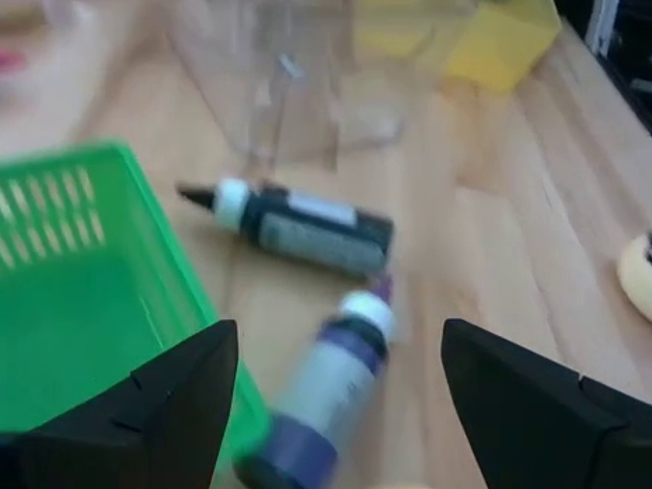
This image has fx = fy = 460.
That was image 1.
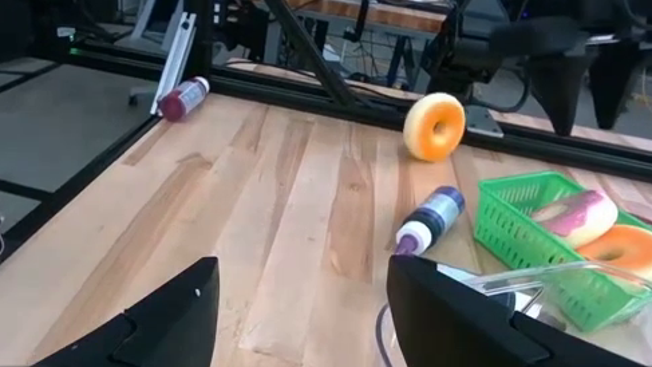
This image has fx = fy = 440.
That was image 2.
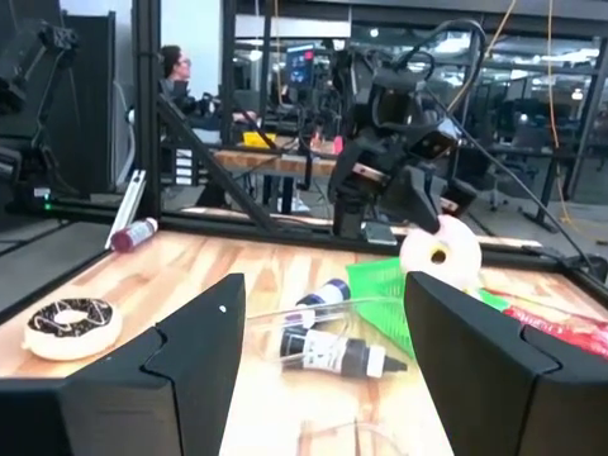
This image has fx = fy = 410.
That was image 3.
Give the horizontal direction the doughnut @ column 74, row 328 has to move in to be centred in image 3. Right
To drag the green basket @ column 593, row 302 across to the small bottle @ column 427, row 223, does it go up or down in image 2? Up
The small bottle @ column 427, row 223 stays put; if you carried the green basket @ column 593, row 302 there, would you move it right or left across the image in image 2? Left
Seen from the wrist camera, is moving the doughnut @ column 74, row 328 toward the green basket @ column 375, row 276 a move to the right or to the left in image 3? Right
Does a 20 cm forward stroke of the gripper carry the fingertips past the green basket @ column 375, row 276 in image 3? No
